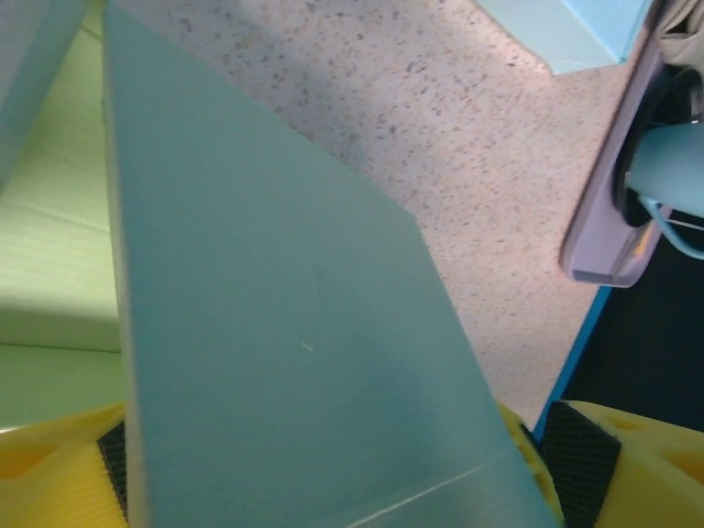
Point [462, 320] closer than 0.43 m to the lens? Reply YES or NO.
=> YES.
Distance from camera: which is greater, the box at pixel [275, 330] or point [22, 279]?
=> Point [22, 279] is further.
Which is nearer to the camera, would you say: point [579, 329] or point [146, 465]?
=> Point [146, 465] is closer.
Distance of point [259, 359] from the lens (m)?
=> I'd estimate 0.083 m.
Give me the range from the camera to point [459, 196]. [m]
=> 0.278 m or so.
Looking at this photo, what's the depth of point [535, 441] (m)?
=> 0.172 m from the camera.
